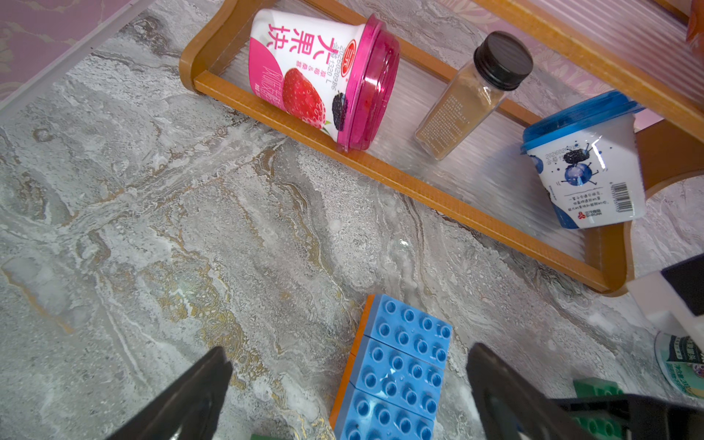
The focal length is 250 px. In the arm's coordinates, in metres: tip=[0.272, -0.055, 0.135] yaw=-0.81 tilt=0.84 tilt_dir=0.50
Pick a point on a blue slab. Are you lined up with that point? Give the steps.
Blue slab: at (370, 419)
Spot straight below the gripper: (309, 329)
Offset right in the picture ≈ 0.038 m
Offset up in the picture ≈ -0.050 m
Picture right, in the arm's axes = (cos(yaw), sin(yaw)) = (cos(-0.81), sin(-0.81)) = (0.689, -0.724)
Picture up, in the arm's axes = (-sin(yaw), cos(yaw)) = (0.724, 0.689)
Move = offset right · picture right + offset up · picture up = 0.038 · (0.689, -0.724) + (-0.050) · (0.724, 0.689) = (-0.010, -0.062) m
Target = tip + move = (0.272, -0.055) + (-0.010, -0.062) = (0.262, -0.117) m
Length of the move = √((-0.010)² + (-0.062)²) = 0.063 m
Lined up (within 0.02 m)? 0.063 ≥ 0.02, so no
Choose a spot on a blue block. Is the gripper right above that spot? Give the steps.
Blue block: at (399, 326)
Spot straight below the gripper: (309, 329)
Offset right in the picture ≈ 0.064 m
Offset up in the picture ≈ 0.004 m
Picture right, in the arm's axes = (cos(yaw), sin(yaw)) = (cos(-0.81), sin(-0.81)) = (0.689, -0.724)
Picture up, in the arm's axes = (-sin(yaw), cos(yaw)) = (0.724, 0.689)
Move = offset right · picture right + offset up · picture up = 0.064 · (0.689, -0.724) + 0.004 · (0.724, 0.689) = (0.047, -0.044) m
Target = tip + move = (0.272, -0.055) + (0.047, -0.044) = (0.319, -0.099) m
Length of the move = √(0.047² + (-0.044)²) = 0.064 m
Lined up (within 0.02 m)? 0.064 ≥ 0.02, so no
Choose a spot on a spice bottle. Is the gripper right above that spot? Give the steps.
Spice bottle: at (492, 75)
Spot straight below the gripper: (309, 329)
Offset right in the picture ≈ 0.115 m
Offset up in the picture ≈ 0.170 m
Picture right, in the arm's axes = (cos(yaw), sin(yaw)) = (cos(-0.81), sin(-0.81)) = (0.689, -0.724)
Picture up, in the arm's axes = (-sin(yaw), cos(yaw)) = (0.724, 0.689)
Move = offset right · picture right + offset up · picture up = 0.115 · (0.689, -0.724) + 0.170 · (0.724, 0.689) = (0.202, 0.034) m
Target = tip + move = (0.272, -0.055) + (0.202, 0.034) = (0.474, -0.021) m
Length of the move = √(0.202² + 0.034²) = 0.205 m
Lined up (within 0.02 m)? 0.205 ≥ 0.02, so no
